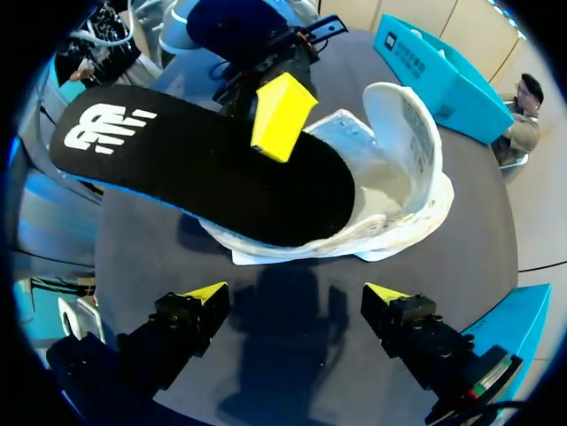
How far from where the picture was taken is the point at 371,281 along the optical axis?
0.659ft

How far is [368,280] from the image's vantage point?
0.20m

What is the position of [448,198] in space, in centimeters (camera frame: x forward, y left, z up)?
(16.3, -17.7, 2.3)

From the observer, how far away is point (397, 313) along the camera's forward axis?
2.47 inches

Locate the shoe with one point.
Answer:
[399, 177]

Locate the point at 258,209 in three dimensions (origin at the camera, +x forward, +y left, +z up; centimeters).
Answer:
(9.6, 2.0, 0.5)

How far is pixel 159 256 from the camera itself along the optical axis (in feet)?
0.65

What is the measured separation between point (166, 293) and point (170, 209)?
0.11 m

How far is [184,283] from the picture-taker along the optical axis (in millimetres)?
191

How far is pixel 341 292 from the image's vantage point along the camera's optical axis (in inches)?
7.76

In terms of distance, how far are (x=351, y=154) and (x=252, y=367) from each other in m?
0.26

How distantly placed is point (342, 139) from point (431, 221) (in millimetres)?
127

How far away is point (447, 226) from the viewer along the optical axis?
22.1cm

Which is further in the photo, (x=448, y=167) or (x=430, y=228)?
(x=448, y=167)

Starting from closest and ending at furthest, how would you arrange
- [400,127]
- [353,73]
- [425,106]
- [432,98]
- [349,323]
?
[400,127]
[349,323]
[432,98]
[425,106]
[353,73]

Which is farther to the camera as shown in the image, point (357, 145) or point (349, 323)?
point (349, 323)

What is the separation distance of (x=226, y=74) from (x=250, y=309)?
24.1cm

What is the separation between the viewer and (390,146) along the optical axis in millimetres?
120
